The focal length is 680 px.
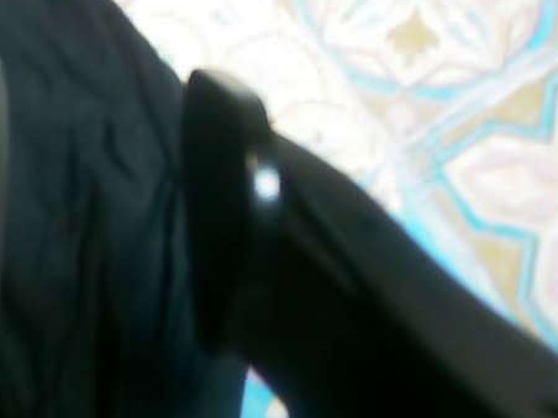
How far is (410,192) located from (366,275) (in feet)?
0.543

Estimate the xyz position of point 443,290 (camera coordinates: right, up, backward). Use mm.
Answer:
(16, -8, -77)

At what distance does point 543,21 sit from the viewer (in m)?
0.253

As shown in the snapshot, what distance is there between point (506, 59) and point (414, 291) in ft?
0.632

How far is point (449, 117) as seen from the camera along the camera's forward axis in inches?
9.61

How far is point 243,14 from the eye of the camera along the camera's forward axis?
0.781 ft

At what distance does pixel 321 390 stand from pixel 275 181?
2.5 centimetres

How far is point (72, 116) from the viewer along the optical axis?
0.647 feet

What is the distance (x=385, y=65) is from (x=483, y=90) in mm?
31

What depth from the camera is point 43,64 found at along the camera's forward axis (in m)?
0.198

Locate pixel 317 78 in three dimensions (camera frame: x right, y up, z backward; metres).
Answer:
(0.012, 0.044, -0.239)

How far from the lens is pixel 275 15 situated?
24.0 cm

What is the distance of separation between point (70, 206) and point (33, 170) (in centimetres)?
1.6

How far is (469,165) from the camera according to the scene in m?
0.243

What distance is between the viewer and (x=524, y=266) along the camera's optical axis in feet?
0.792

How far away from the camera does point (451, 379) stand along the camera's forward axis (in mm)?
65

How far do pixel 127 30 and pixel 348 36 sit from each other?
75 millimetres

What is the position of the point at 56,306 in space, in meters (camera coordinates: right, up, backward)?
(-0.065, -0.030, -0.194)
